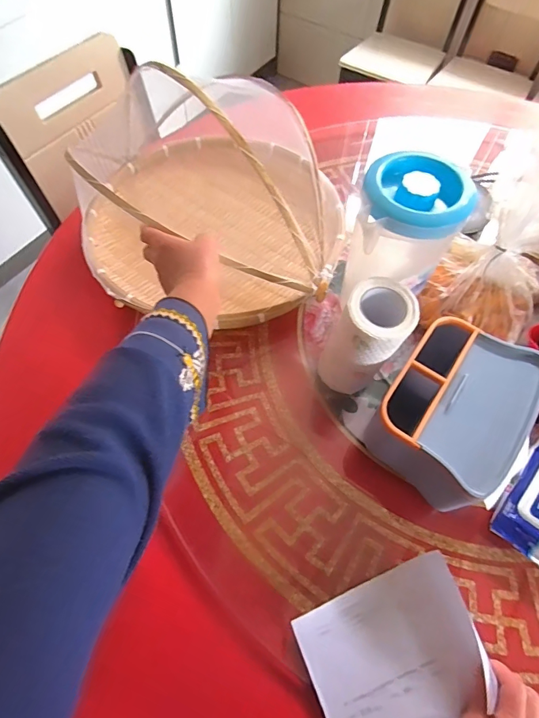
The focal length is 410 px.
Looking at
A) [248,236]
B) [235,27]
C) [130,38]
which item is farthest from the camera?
[235,27]

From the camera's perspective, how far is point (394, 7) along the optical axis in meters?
1.89

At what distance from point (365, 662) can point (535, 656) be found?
19.3 cm

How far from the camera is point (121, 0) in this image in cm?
152.5

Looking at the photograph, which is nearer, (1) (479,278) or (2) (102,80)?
(1) (479,278)

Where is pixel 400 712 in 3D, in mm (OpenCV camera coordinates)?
(133, 360, 416)

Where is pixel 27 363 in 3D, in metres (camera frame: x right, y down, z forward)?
(-0.390, 0.008, 0.658)

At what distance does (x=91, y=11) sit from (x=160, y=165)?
47.03 inches

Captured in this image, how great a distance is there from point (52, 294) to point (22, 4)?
121.6cm

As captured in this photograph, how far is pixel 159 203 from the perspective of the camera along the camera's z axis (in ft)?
2.43

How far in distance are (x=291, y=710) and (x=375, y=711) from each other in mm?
85

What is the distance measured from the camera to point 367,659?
1.432ft

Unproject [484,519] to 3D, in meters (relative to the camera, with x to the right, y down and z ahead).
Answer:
(0.269, 0.202, 0.512)

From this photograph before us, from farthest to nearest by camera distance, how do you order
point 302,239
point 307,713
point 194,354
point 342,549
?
point 302,239, point 342,549, point 307,713, point 194,354

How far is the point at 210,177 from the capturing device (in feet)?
2.61

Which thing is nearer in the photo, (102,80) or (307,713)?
(307,713)

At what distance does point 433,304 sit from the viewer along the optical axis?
597mm

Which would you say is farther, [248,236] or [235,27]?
[235,27]

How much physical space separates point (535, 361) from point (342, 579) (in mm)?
340

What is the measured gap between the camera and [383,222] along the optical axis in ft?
1.49

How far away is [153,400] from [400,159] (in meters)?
0.39

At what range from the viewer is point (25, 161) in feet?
2.51

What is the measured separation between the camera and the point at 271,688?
427 millimetres
